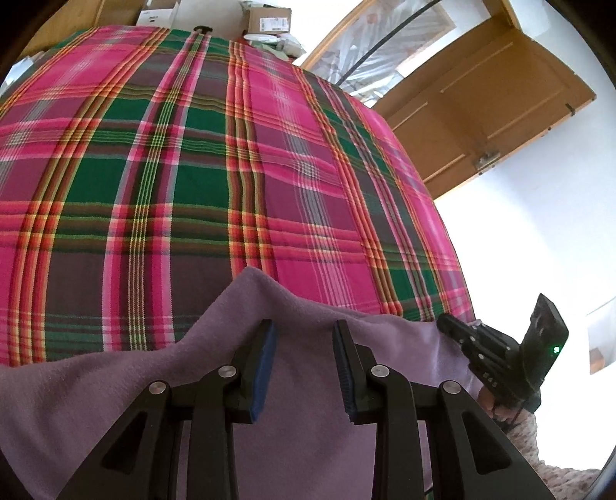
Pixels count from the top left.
<question>how far away is the spot at pixel (465, 270) from the camera in this shot
a. 68 cm
b. 35 cm
c. 131 cm
d. 18 cm</question>
<answer>c</answer>
<question>Tell me the distance between the camera and the spot at pixel (236, 224).
a. 15 cm
b. 3 cm
c. 32 cm
d. 7 cm</question>
<answer>a</answer>
<question>Tell me how far it is between the spot at pixel (107, 276) and the spot at pixel (236, 224).
a. 9 cm
b. 4 cm
c. 2 cm</question>
<answer>a</answer>
